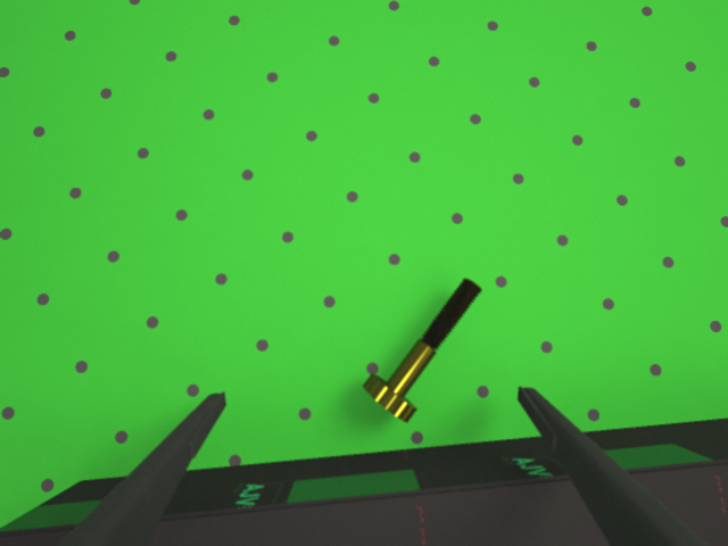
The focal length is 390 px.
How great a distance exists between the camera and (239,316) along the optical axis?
143 millimetres

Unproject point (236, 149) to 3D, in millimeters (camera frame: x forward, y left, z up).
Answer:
(150, 50, 48)

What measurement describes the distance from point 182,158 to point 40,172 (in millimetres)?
54

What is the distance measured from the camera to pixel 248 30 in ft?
0.513

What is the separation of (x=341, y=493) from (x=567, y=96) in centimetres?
16.5

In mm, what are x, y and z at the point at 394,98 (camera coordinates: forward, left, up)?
(154, -12, 69)

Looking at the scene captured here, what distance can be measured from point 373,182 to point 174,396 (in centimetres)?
10.7

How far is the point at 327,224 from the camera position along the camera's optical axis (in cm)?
14.8

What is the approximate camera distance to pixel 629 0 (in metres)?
0.161

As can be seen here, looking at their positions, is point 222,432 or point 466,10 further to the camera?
point 466,10

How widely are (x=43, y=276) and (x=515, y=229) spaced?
0.582ft

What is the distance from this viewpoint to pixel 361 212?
148 mm

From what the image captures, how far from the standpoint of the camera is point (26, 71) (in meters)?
0.152

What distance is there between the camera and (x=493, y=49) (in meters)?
0.157

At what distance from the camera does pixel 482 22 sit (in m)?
0.159
